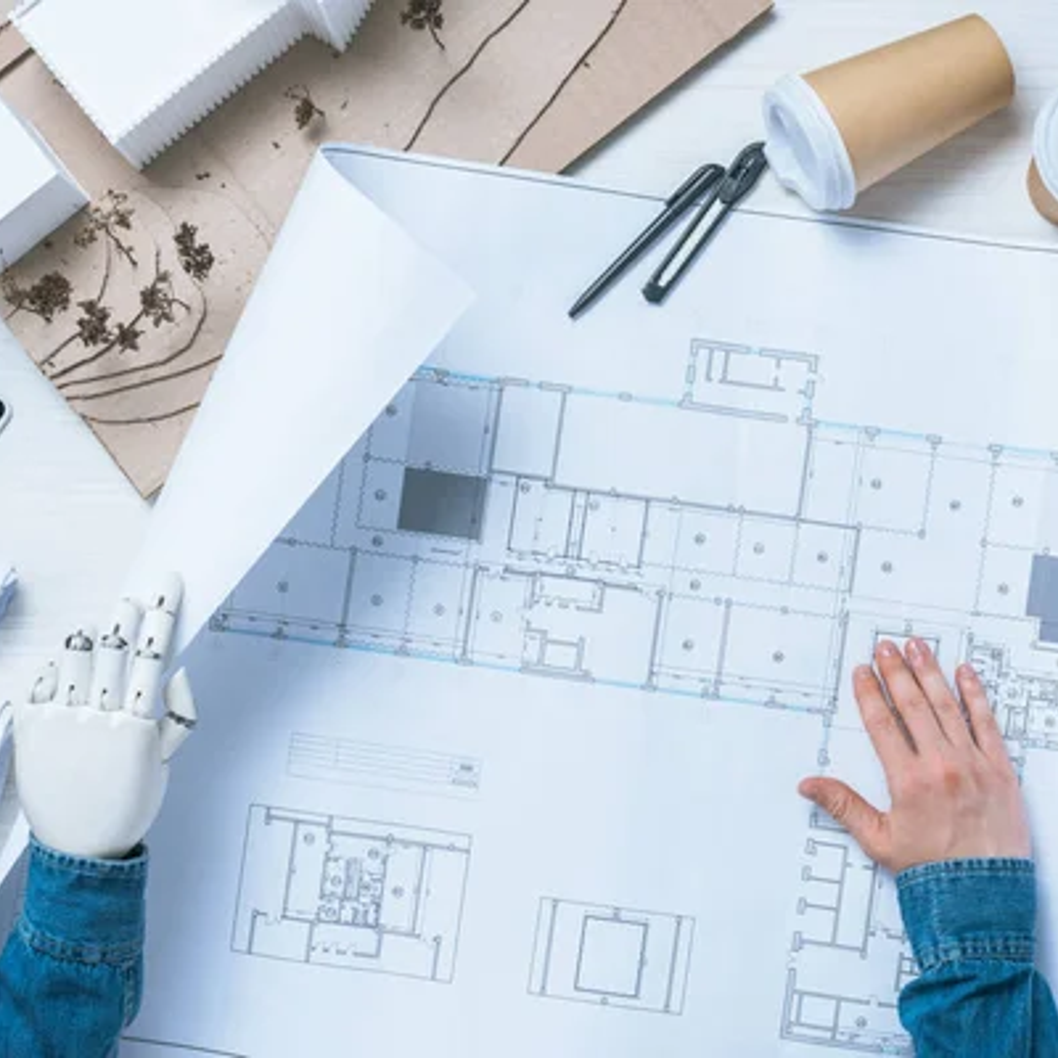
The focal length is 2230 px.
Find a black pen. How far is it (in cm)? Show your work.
Position in the image: (710, 220)
Opposite edges: (649, 300), (763, 144)
Size in the image = √((763 − 649)² + (300 − 144)²) = 193 px
Physical size ≈ 13.3 cm
Distance = focal length × physical size / size in the image = 2230 × 13.3 / 193 = 153.7 cm
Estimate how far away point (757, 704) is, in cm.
152.7
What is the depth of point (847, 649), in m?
1.531
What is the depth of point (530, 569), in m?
1.528
